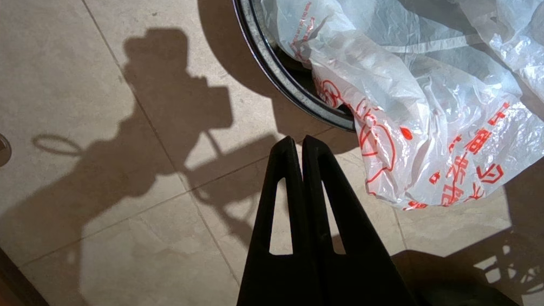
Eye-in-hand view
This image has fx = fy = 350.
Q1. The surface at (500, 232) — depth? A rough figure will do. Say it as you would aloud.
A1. sixty-seven centimetres

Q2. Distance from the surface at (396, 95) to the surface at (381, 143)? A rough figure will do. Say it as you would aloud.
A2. four centimetres

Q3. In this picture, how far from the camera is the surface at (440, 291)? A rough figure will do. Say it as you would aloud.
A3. sixty-two centimetres

